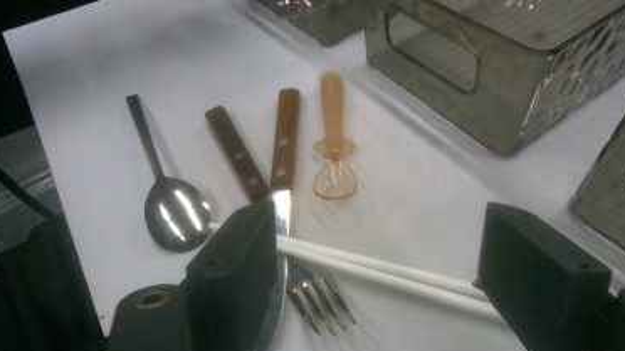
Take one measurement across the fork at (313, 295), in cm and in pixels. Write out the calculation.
Actual span ≈ 3.9 cm
Edge pixels: (289, 263), (333, 322)
Apparent span = √((333 - 289)² + (322 - 263)²) = 74 px
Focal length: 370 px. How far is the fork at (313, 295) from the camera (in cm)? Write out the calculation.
Distance = focal length × actual span / apparent span = 370 × 3.9 / 74 = 19.5 cm
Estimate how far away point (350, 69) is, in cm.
30.7
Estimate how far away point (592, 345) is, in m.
0.069
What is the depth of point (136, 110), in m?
0.293
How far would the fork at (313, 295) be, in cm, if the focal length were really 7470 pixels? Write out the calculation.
Distance = focal length × actual span / apparent span = 7470 × 3.9 / 74 = 393.7 cm
